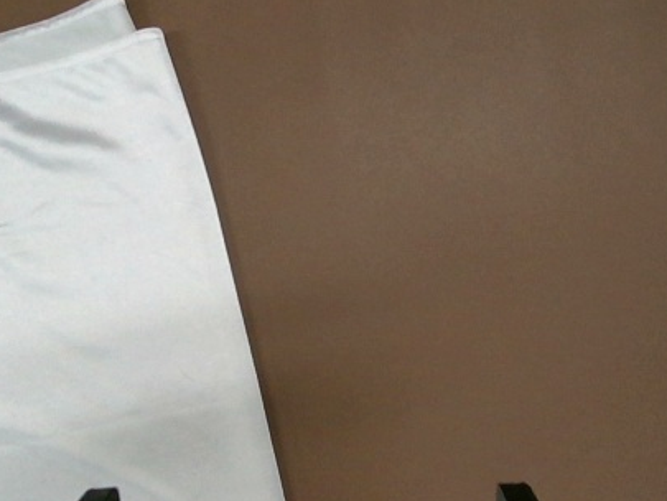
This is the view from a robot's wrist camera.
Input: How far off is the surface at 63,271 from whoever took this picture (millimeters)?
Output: 592 mm
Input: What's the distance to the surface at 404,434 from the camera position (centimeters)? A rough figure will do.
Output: 60 cm
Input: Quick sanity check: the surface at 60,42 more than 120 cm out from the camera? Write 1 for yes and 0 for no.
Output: 0
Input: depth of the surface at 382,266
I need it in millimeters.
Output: 587 mm
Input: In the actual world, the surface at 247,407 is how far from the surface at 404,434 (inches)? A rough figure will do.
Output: 6 in
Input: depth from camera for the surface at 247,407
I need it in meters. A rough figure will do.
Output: 0.60 m
